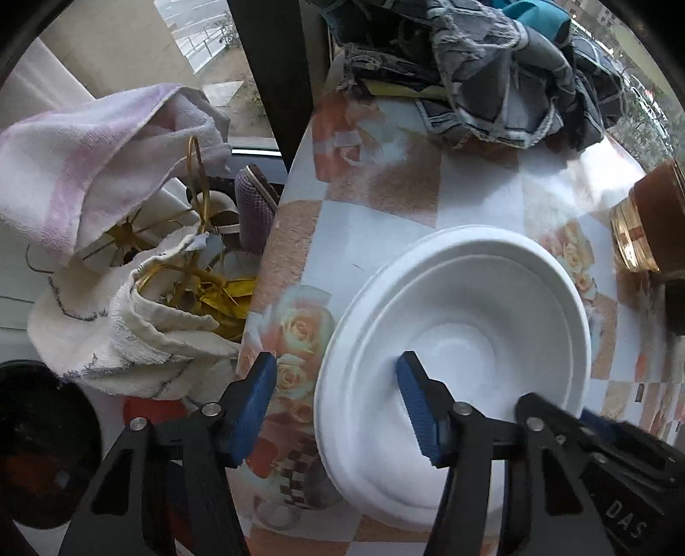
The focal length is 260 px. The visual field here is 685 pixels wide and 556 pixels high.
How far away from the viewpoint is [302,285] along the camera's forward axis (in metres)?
0.136

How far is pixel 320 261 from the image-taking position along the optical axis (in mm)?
138

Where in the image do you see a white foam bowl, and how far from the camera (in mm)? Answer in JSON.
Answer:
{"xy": [471, 325], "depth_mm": 131}

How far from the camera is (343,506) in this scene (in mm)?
117

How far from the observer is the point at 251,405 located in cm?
8.2

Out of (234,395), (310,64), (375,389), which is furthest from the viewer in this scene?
(310,64)

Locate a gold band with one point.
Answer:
(631, 234)

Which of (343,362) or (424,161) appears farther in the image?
(424,161)

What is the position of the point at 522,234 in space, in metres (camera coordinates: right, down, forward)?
(0.124, -0.037, 0.147)

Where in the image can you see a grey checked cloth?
(492, 73)

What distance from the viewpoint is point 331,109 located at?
15.4cm

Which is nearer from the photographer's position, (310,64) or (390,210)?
(390,210)

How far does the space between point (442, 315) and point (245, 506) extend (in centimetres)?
17.1

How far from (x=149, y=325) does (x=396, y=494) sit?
184mm

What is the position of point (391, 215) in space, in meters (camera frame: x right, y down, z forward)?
(0.028, -0.041, 0.142)

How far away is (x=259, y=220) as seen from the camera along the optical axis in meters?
0.420

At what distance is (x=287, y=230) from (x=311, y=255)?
2.0cm

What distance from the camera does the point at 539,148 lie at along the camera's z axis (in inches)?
6.21

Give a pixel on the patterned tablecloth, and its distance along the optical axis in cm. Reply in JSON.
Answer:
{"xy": [385, 193], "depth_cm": 14.4}

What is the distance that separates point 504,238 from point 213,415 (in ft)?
0.438

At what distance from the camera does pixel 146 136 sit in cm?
17.7
